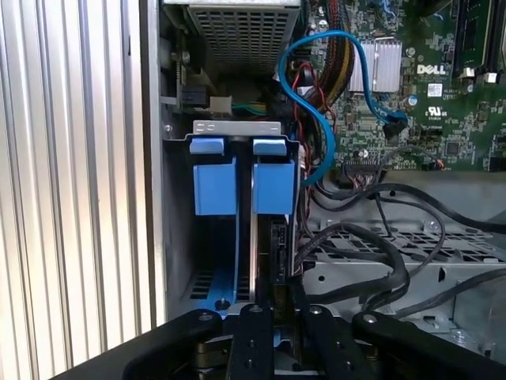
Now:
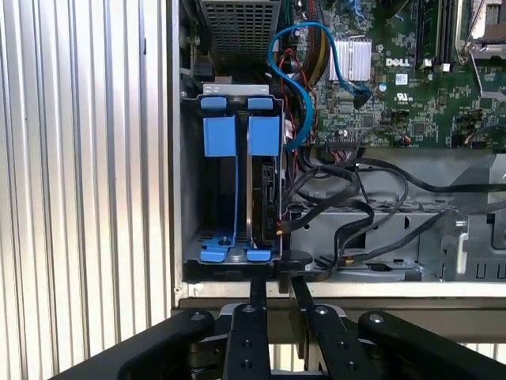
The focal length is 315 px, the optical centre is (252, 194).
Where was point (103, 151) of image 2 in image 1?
[83, 171]
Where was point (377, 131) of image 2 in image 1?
[403, 152]
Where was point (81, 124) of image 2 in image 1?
[57, 139]
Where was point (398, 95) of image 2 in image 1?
[430, 109]
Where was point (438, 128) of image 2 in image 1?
[475, 149]
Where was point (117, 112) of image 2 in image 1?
[98, 126]
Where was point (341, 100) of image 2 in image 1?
[362, 114]
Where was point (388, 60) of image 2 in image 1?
[420, 67]
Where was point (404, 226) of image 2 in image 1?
[438, 278]
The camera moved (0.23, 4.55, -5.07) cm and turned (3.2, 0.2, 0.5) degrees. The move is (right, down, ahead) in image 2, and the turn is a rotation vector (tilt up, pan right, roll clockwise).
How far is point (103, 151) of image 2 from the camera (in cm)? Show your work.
In image 1: (83, 171)
Lens distortion: small
Corrected for the turn = (83, 171) rotated by (-3.2, -0.2, -0.5) degrees = (82, 190)
Parallax in y = 190 − 151 = 39 px
Pixels from centre = 190 − 194 = -4 px
Depth = (focal length × move down − pixels from centre × move ahead) ÷ parallax = (315 × 4.55 − (-4) × (-5.07)) ÷ 39 = (1433.25 − 20.28) ÷ 39 = 1412.97 ÷ 39 = 36.2 cm
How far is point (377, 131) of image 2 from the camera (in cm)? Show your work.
In image 1: (403, 152)
Lens distortion: small
Corrected for the turn = (403, 152) rotated by (-3.2, -0.2, -0.5) degrees = (400, 169)
Parallax in y = 169 − 131 = 38 px
Pixels from centre = 169 − 194 = -25 px
Depth = (focal length × move down − pixels from centre × move ahead) ÷ parallax = (315 × 4.55 − (-25) × (-5.07)) ÷ 38 = (1433.25 − 126.75) ÷ 38 = 1306.5 ÷ 38 = 34.4 cm
